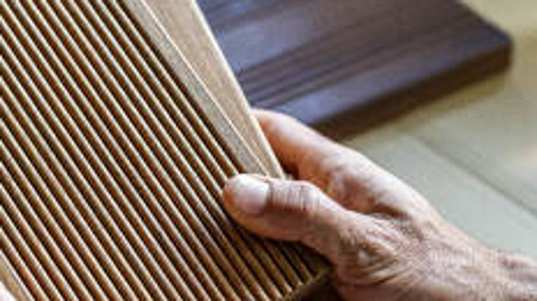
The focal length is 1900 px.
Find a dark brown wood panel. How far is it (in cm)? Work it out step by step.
Pixel: (343, 31)
Edge pixels: (197, 1), (508, 61)
Apparent size = sqrt((508 - 197)^2 + (61 - 1)^2) = 317 px
Actual size: about 12.9 cm
Depth = focal length * actual size / apparent size = 1900 * 12.9 / 317 = 77.3 cm
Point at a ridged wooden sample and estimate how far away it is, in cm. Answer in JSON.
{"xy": [68, 144], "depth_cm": 61.5}
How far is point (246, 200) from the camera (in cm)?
59.9
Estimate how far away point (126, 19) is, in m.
0.633
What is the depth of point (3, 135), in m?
0.614
